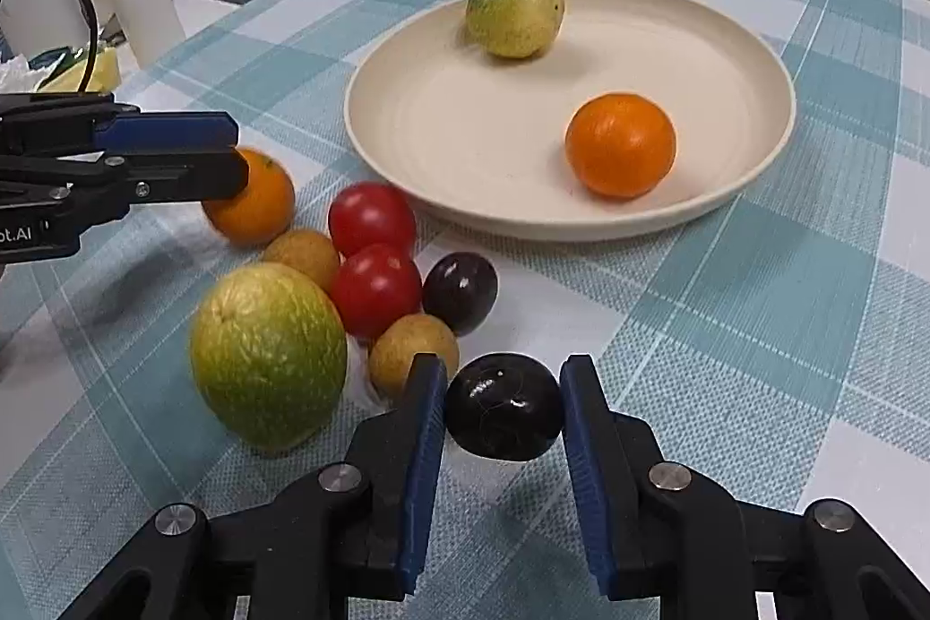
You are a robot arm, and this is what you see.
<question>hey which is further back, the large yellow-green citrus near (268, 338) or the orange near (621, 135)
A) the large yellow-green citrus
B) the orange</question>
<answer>B</answer>
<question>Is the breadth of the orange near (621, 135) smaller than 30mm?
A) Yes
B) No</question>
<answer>B</answer>
